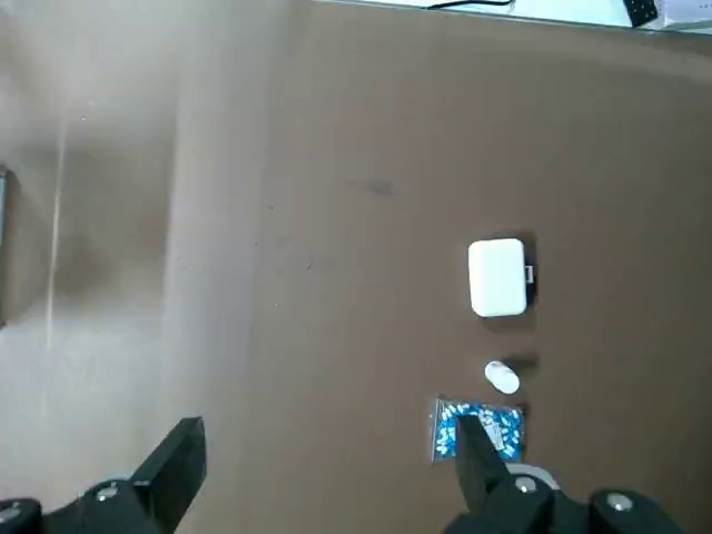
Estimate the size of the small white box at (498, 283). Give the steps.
Actual size: about 10.9 cm
Endpoints: (496, 239), (500, 315)
Size in the image = sqrt((500 - 496)^2 + (315 - 239)^2) = 76 px
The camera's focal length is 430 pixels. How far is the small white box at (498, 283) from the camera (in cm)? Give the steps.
Distance from the camera = focal length * actual size / size in the image = 430 * 10.9 / 76 = 61.7 cm
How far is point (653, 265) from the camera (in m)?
0.645
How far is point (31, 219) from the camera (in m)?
0.623
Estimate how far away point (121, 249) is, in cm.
62.7
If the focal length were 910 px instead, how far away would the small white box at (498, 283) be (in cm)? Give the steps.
Distance from the camera = focal length * actual size / size in the image = 910 * 10.9 / 76 = 130.5 cm
